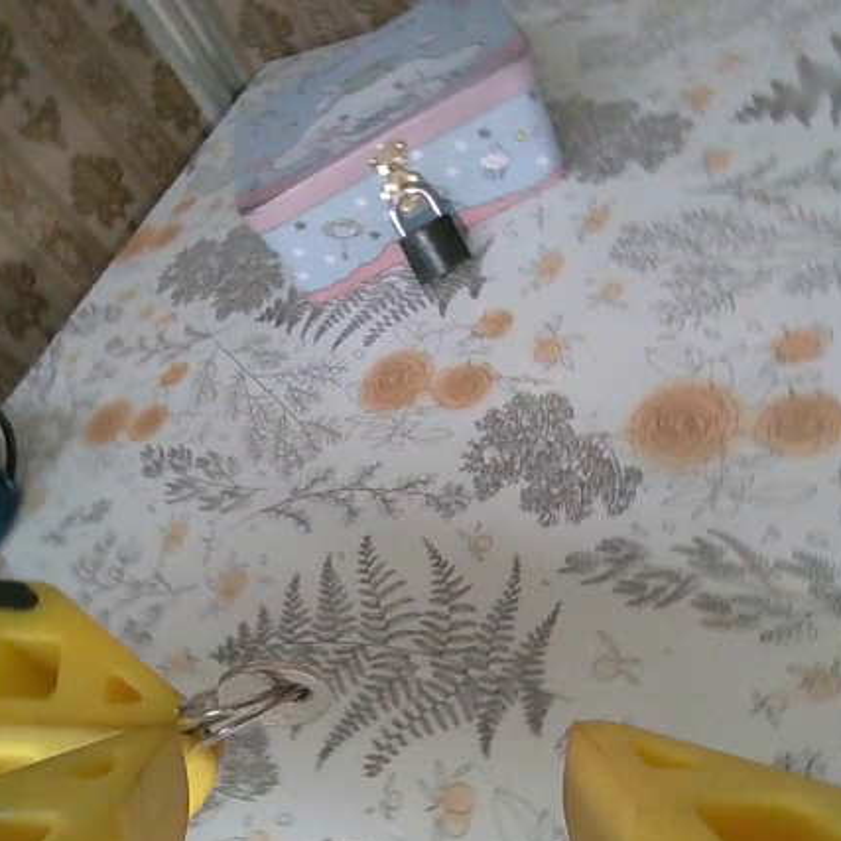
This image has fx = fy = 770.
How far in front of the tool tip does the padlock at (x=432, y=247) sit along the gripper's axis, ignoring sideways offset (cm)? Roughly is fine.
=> 36
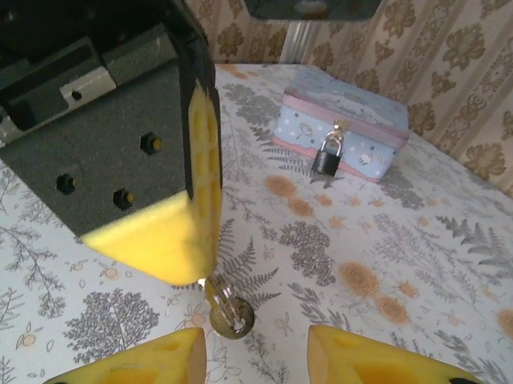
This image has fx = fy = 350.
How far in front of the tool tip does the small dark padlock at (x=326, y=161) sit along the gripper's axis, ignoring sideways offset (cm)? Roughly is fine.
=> 38
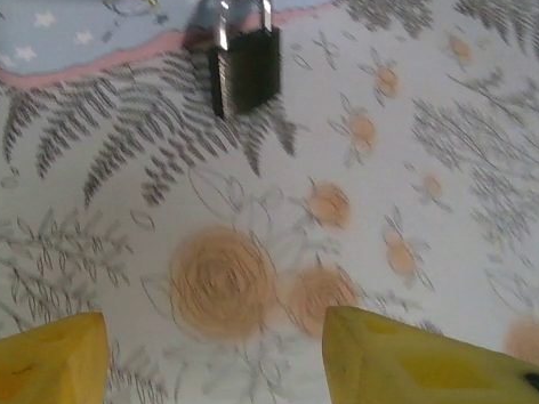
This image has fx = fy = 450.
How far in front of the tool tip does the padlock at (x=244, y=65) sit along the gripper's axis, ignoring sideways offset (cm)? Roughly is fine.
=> 10
